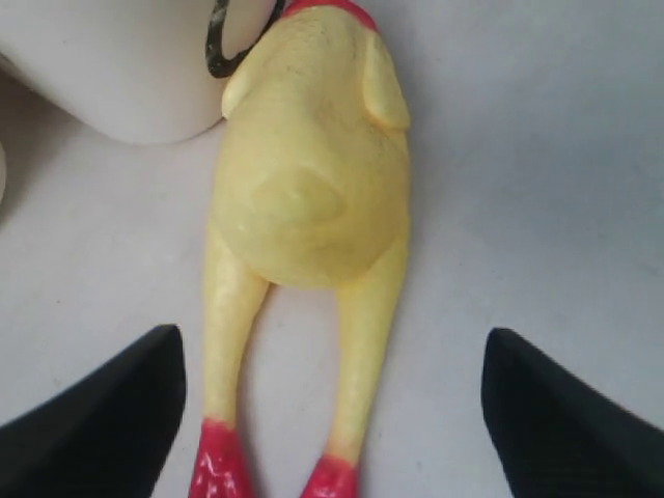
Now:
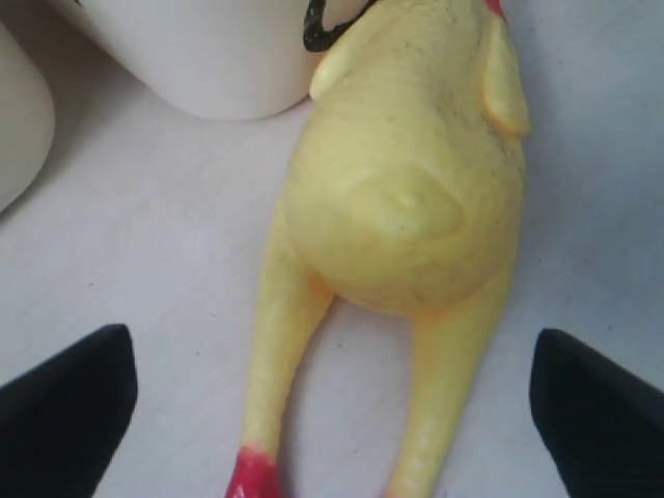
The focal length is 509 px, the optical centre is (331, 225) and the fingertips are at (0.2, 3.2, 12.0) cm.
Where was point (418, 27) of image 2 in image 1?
[297, 52]
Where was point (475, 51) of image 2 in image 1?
[351, 63]
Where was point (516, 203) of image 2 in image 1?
[397, 187]
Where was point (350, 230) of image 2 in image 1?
[258, 225]
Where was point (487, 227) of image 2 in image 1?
[368, 208]
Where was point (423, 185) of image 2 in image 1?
[307, 181]
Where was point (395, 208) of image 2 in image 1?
[288, 202]
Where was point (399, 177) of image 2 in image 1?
[288, 178]
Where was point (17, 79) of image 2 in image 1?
out of view
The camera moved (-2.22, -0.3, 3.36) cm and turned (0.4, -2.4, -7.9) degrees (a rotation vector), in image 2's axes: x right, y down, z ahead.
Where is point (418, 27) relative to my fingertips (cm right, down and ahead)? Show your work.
Match in image 1: (297, 52)
Lens distortion: small
Without the rotation = (297, 52) rotated by (-0.4, 2.4, 7.9) degrees = (342, 55)
Disparity in x = 342 − 418 = -76 px
Pixels from centre = 342 − 331 = 11 px
Depth = (focal length × move right − pixels from centre × move ahead) / disparity = (509 × (-2.22) − 11 × 3.36) / (-76) = (-1129.98 − 36.96) / (-76) = -1166.94 / (-76) = 15.4 cm
Right of the camera = (x − centre x) × depth / focal length = (418 − 331) × 15.4 / 509 = 2.6 cm
Down from the camera = (y − centre y) × depth / focal length = (27 − 225) × 15.4 / 509 = -6.0 cm
Offset = (right, down, depth) − fingertips = (2.6, -6.0, 15.4) − (0.2, 3.2, 12.0) = (2.4, -9.2, 3.4) cm
If I closed now, would that point be between the fingertips? no
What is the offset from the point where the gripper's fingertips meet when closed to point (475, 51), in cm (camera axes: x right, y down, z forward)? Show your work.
Match in image 1: (351, 63)
Lens distortion: small
Without the rotation = (351, 63) rotated by (-0.4, 2.4, 7.9) degrees = (394, 72)
Disparity in x = 394 − 475 = -81 px
Pixels from centre = 394 − 331 = 63 px
Depth = (focal length × move right − pixels from centre × move ahead) / disparity = (509 × (-2.22) − 63 × 3.36) / (-81) = (-1129.98 − 211.68) / (-81) = -1341.66 / (-81) = 16.6 cm
Right of the camera = (x − centre x) × depth / focal length = (475 − 331) × 16.6 / 509 = 4.7 cm
Down from the camera = (y − centre y) × depth / focal length = (51 − 225) × 16.6 / 509 = -5.7 cm
Offset = (right, down, depth) − fingertips = (4.7, -5.7, 16.6) − (0.2, 3.2, 12.0) = (4.5, -8.9, 4.6) cm
If I closed now, would that point be between the fingertips? no
